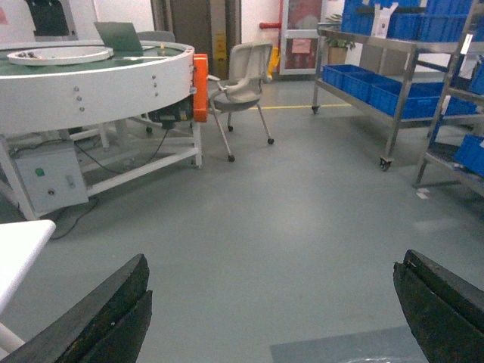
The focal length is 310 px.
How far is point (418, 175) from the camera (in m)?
2.082
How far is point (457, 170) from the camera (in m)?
1.788
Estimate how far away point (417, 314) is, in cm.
9.2
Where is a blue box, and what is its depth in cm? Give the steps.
Position in the image: (470, 154)
Edge pixels: (468, 134), (468, 169)
Apparent size = 169 - 134 = 35 px
Real size ~ 20.2 cm
Distance from the camera = focal length * real size / apparent size = 310 * 20.2 / 35 = 178.9 cm
